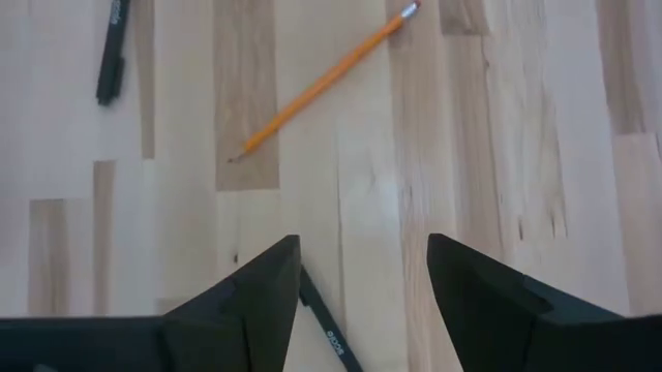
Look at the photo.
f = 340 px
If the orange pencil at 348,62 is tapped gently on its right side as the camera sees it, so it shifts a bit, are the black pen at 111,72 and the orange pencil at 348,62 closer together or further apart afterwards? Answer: closer together
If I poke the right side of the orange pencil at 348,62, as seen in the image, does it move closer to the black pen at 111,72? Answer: yes
